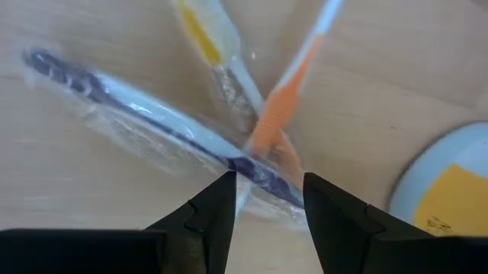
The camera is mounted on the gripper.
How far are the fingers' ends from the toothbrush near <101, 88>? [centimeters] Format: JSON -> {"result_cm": 7.8}
